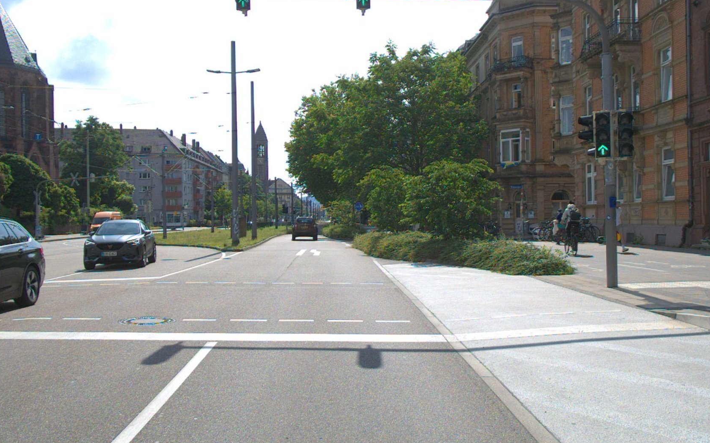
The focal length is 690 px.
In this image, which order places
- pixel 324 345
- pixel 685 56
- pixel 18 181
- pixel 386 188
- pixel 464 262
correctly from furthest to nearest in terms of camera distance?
pixel 18 181 > pixel 386 188 > pixel 685 56 > pixel 464 262 > pixel 324 345

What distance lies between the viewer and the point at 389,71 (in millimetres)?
54222

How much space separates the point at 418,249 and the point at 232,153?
14.0 m

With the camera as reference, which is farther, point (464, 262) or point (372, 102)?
point (372, 102)

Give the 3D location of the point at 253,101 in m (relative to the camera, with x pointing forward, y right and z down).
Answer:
(44.23, -6.57, -7.40)

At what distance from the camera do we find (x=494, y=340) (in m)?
8.27

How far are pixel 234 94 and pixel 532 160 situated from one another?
25.3 meters

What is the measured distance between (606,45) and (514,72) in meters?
38.7

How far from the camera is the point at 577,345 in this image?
7.67 meters

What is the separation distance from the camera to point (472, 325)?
31.3ft

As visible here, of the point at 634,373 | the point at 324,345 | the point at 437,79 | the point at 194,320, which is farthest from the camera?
the point at 437,79

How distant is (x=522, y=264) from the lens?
55.1ft

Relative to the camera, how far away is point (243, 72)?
34.3 meters

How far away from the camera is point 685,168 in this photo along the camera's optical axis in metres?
25.5

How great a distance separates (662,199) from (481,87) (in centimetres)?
3428

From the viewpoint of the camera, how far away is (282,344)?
8.07 meters

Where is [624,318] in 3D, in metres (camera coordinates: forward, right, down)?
(9.35, 3.67, 1.25)

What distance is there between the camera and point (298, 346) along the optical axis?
7986 mm

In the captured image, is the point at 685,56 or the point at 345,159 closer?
the point at 685,56

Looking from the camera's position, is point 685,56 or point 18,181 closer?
point 685,56

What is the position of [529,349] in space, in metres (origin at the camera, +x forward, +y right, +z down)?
(7.69, 1.96, 1.37)

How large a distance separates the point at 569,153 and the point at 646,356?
31852 mm

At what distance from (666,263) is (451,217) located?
6856 mm
